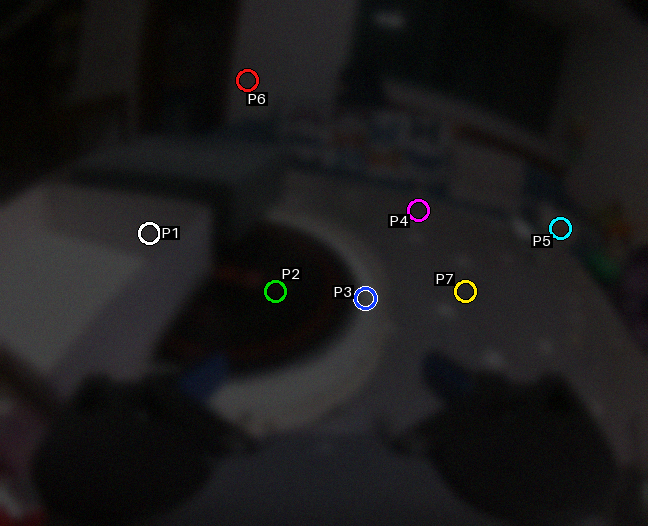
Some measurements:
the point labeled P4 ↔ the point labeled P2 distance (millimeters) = 321
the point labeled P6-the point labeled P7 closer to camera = point labeled P7
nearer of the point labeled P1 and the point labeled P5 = point labeled P1
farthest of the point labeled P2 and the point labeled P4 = point labeled P4
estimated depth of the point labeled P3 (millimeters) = 279
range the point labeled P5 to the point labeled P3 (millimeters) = 2048
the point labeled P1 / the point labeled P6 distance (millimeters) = 2016
